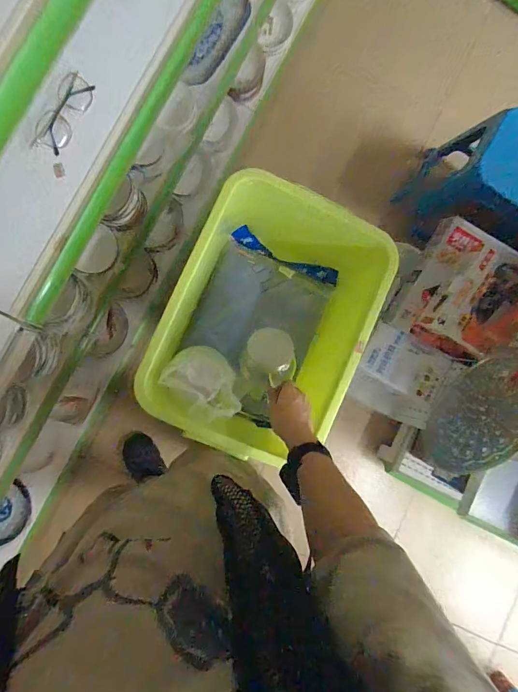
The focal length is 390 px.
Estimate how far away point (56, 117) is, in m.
0.620
